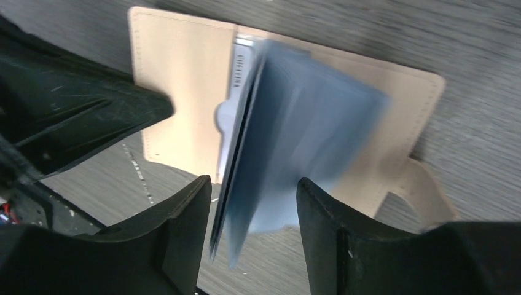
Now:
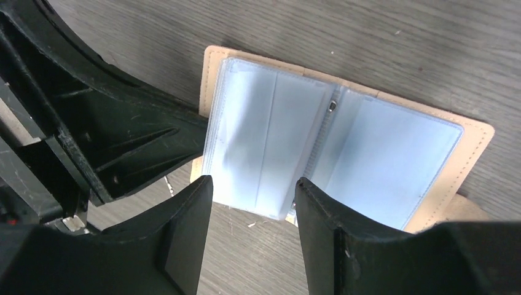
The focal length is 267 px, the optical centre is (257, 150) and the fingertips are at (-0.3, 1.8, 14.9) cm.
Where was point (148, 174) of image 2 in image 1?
[84, 149]
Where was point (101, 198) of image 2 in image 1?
[29, 174]
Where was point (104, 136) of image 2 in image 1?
[24, 110]
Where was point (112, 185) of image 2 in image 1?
[41, 161]
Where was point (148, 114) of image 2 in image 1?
[72, 85]
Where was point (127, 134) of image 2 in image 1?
[51, 107]
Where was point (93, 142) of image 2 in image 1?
[8, 116]
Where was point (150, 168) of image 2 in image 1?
[88, 142]
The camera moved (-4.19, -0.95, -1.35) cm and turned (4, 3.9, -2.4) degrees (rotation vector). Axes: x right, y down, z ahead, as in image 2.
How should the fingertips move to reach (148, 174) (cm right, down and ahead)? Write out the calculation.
Match in image 1: (84, 149)
Lens distortion: small
Without the rotation = (84, 149) rotated by (-4, -3.9, 2.4) degrees = (57, 160)
Disparity in x = 57 - 148 = -91 px
Pixels from centre = 57 - 257 = -200 px
Depth = (focal length × move right - pixels from centre × move ahead) / disparity = (267 × (-4.19) - (-200) × (-1.35)) / (-91) = (-1118.73 - 270) / (-91) = -1388.73 / (-91) = 15.3 cm
Right of the camera = (x - centre x) × depth / focal length = (148 - 257) × 15.3 / 267 = -6.2 cm
Down from the camera = (y - centre y) × depth / focal length = (174 - 150) × 15.3 / 267 = 1.4 cm
From the fingertips = (right, down, depth) - fingertips = (-6.2, 1.4, 15.3) - (-0.3, 1.8, 14.9) = (-5.9, -0.4, 0.4) cm
If I closed now, would that point be between the fingertips? no
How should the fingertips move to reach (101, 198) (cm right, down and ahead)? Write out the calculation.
Match in image 1: (29, 174)
Lens distortion: small
Without the rotation = (29, 174) rotated by (-4, -3.9, 2.4) degrees = (-8, 184)
Disparity in x = -8 - 101 = -109 px
Pixels from centre = -8 - 257 = -265 px
Depth = (focal length × move right - pixels from centre × move ahead) / disparity = (267 × (-4.19) - (-265) × (-1.35)) / (-109) = (-1118.73 - 357.75) / (-109) = -1476.48 / (-109) = 13.5 cm
Right of the camera ≈ -8.0 cm
Down from the camera ≈ 2.4 cm
From the fingertips = (right, down, depth) - fingertips = (-8.0, 2.4, 13.5) - (-0.3, 1.8, 14.9) = (-7.7, 0.6, -1.4) cm
If I closed now, would that point be between the fingertips? no
